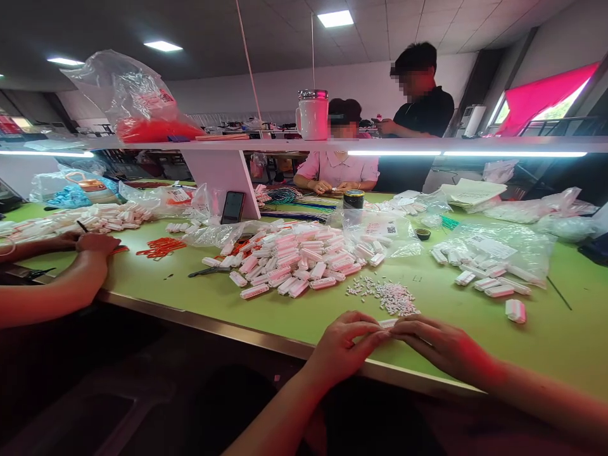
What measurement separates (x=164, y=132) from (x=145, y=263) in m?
0.500

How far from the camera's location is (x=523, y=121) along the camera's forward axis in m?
3.148

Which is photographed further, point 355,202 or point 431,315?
point 355,202

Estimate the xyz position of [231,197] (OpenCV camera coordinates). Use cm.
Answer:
(-25.6, -14.6, 76.7)

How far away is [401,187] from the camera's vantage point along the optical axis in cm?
210.1

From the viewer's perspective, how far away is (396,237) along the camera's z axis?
59.5 cm

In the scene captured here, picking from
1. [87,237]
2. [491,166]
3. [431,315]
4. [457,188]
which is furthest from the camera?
[457,188]

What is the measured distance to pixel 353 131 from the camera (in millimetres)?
1038

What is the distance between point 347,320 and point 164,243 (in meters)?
0.637

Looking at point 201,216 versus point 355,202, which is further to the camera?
point 201,216

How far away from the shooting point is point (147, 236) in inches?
30.11

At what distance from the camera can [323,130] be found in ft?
1.829

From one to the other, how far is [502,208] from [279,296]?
89.2 centimetres

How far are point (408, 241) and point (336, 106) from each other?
872 millimetres

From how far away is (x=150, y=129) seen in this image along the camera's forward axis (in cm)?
63.0

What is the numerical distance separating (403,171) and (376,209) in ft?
5.130

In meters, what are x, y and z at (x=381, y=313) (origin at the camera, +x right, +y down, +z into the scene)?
(0.148, 0.216, 0.382)

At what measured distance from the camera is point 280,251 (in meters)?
0.501

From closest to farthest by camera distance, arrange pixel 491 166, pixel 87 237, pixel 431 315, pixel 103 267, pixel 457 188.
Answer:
pixel 431 315
pixel 103 267
pixel 87 237
pixel 491 166
pixel 457 188

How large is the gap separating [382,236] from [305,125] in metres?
0.463

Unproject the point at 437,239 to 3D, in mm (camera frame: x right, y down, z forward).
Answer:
(414, 46, 603)

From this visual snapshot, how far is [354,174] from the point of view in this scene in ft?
3.864

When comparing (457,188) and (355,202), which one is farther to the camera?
(457,188)
